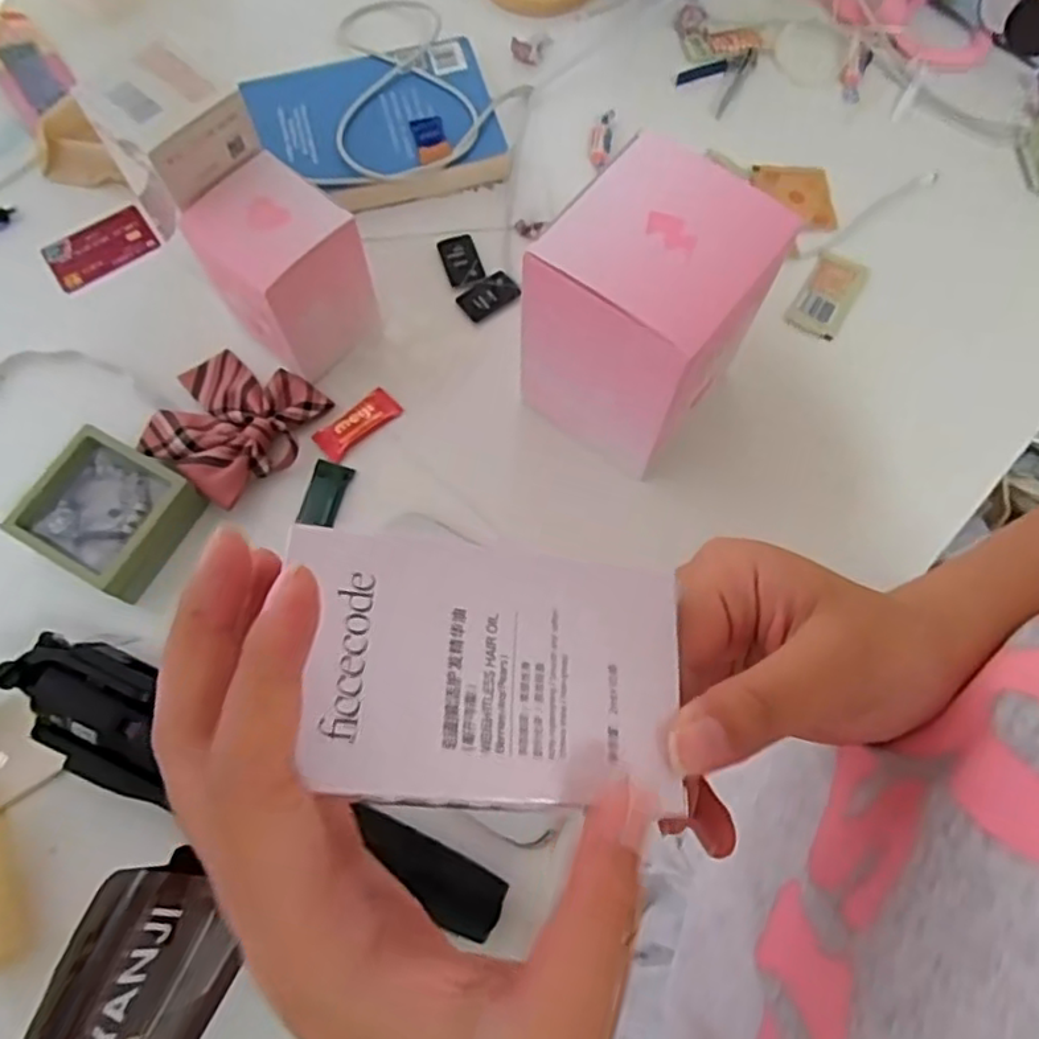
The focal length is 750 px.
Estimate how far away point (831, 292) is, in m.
0.602
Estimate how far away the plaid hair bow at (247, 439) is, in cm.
55.3
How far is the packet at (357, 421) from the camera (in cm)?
56.4
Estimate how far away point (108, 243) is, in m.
0.619
